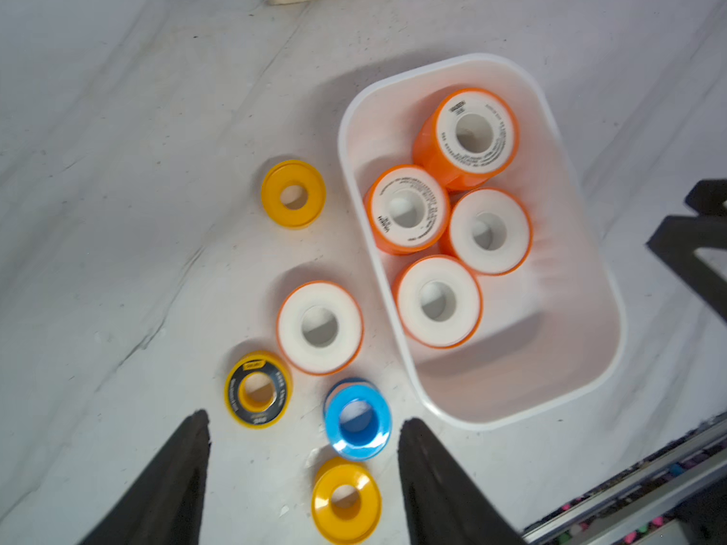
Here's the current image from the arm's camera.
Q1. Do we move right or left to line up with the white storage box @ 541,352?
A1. right

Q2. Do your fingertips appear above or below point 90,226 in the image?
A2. Below

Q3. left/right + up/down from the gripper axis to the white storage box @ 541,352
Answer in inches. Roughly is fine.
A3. 8 to the right, 4 down

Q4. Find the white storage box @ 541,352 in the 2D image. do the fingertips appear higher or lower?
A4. Lower

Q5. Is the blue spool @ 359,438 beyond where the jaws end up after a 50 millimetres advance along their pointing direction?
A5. Yep

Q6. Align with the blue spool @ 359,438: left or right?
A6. right

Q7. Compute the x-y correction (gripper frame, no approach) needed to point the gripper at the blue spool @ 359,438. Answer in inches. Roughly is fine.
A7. 1 to the right, 6 down

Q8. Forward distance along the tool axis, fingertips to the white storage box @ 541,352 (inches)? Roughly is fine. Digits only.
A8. 6

